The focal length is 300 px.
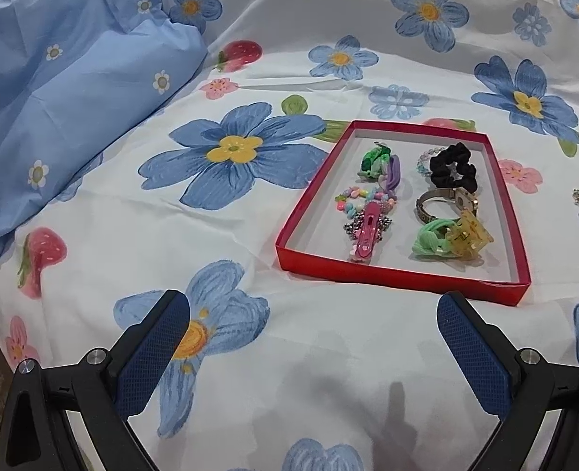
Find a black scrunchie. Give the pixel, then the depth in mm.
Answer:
(454, 166), 311 mm

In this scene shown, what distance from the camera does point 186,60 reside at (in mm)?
550

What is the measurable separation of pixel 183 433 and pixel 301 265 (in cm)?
15.6

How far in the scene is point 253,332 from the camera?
16.8 cm

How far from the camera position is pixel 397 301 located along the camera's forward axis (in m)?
0.183

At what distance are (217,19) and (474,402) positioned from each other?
0.799 meters

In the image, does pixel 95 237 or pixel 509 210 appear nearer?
pixel 509 210

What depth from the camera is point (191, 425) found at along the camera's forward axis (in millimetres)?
136

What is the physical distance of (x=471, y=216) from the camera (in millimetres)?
223

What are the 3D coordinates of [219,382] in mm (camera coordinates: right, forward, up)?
(-41, 152, -85)

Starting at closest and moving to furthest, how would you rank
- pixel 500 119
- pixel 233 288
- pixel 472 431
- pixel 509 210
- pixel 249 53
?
pixel 472 431 → pixel 233 288 → pixel 509 210 → pixel 500 119 → pixel 249 53

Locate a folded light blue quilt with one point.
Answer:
(63, 84)

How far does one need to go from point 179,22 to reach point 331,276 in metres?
0.741

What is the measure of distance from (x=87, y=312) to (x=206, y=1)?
706mm

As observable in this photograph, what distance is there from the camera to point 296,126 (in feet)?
1.426

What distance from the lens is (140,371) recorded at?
7.3cm

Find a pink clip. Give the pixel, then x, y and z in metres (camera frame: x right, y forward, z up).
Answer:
(368, 236), at (0.070, 0.256, -0.002)

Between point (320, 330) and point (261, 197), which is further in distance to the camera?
point (261, 197)

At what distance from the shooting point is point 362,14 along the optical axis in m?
0.472

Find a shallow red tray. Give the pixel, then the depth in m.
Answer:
(301, 205), 0.286 m

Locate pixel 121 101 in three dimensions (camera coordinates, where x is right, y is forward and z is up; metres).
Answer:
(-0.320, 0.449, 0.239)

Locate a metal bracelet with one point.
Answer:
[442, 202]
